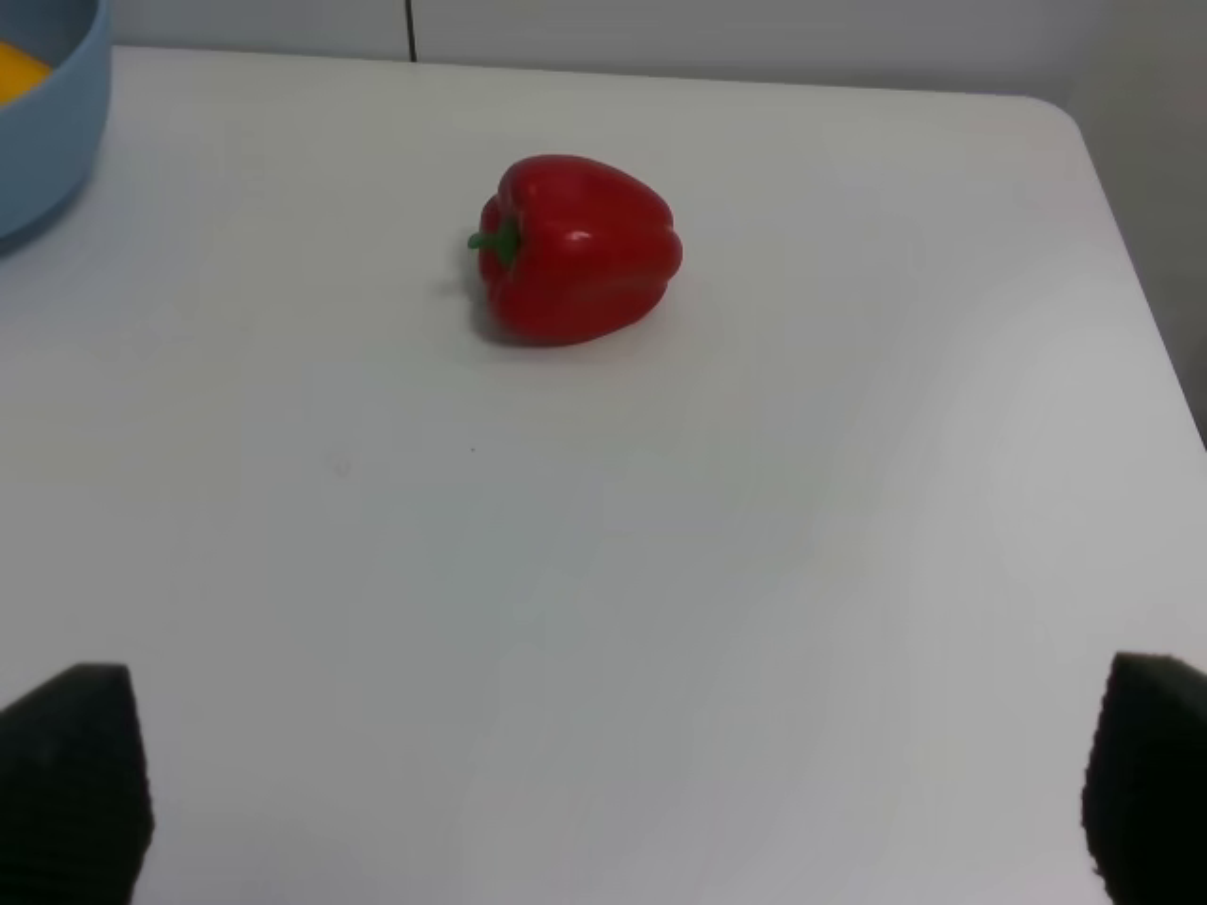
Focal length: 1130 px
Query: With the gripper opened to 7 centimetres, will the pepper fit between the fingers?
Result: No.
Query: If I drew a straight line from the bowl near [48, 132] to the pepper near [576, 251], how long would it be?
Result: 23.5 centimetres.
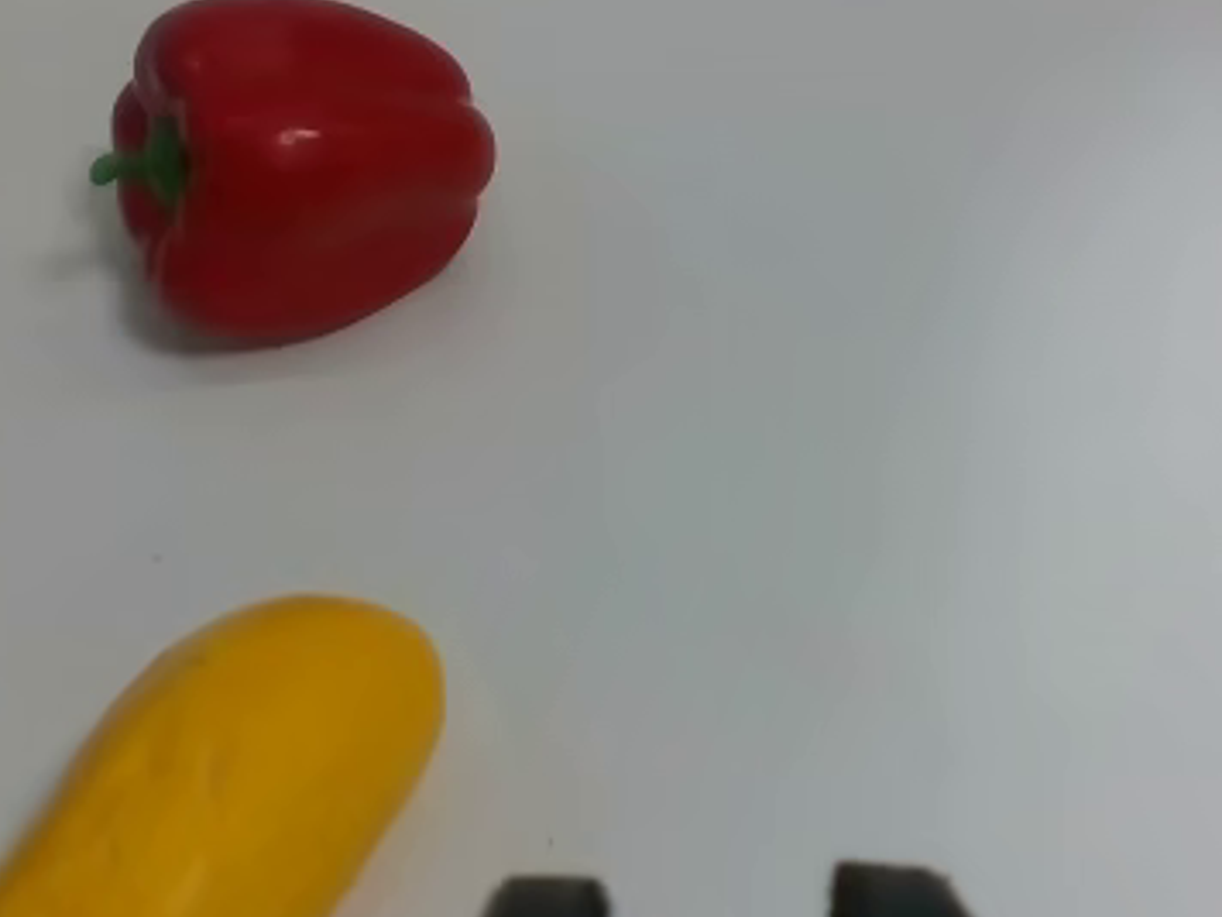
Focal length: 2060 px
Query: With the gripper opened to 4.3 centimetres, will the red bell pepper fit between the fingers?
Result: No.
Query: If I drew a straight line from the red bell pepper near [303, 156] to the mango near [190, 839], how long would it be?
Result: 17.6 centimetres.
